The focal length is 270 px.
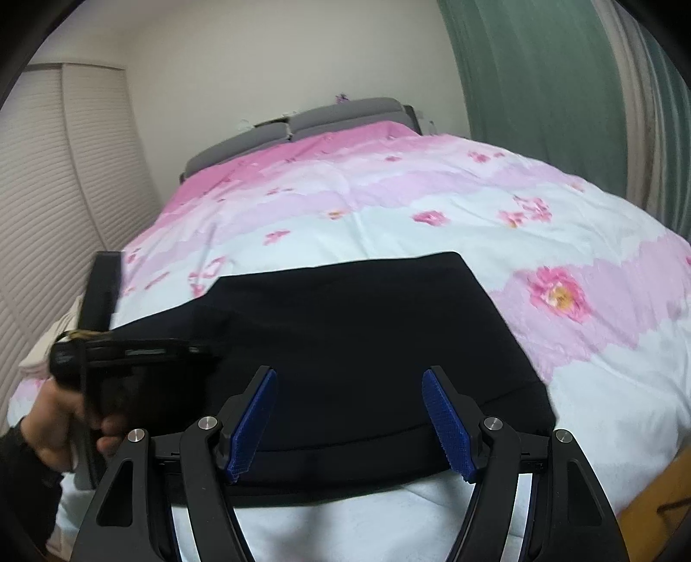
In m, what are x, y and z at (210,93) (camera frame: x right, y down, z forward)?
(-1.160, -1.733, 1.530)

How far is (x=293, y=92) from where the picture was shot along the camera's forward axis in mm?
1661

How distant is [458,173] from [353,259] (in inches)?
15.22

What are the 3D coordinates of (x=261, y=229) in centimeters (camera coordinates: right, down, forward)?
(-15.9, -12.8, 46.8)

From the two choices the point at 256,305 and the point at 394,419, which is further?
the point at 256,305

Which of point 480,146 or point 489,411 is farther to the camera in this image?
point 480,146

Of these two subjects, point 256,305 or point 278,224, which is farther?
point 278,224

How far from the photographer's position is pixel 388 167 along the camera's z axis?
25.45 inches

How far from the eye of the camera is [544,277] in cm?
23.8

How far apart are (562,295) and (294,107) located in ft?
7.44

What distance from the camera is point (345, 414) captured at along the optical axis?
0.17 metres

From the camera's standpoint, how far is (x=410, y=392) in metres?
0.18

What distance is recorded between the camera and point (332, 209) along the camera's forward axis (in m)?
0.48

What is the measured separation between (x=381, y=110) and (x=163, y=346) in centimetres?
209.1

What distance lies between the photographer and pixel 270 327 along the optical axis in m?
0.26

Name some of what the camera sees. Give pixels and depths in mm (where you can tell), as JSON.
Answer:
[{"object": "grey headboard", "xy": [302, 126], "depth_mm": 1659}, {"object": "wooden floor", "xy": [660, 496]}]

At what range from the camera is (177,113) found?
155.2 cm

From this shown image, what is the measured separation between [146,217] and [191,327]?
2.25 meters
